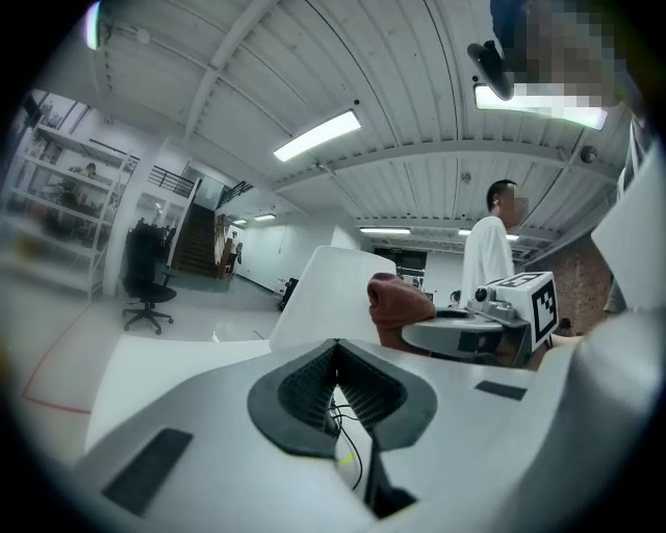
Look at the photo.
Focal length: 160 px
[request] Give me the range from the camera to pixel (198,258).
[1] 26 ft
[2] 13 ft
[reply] 2
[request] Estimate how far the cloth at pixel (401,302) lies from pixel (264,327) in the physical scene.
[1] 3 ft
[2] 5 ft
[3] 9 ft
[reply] 3
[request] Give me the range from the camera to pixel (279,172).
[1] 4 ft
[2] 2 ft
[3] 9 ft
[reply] 3
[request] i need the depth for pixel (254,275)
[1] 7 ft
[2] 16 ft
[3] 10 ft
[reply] 2
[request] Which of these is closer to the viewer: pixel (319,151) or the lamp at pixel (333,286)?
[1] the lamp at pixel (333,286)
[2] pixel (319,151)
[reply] 1
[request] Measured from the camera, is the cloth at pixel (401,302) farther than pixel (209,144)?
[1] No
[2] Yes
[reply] 1
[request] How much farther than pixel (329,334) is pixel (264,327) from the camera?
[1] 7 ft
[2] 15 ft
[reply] 1
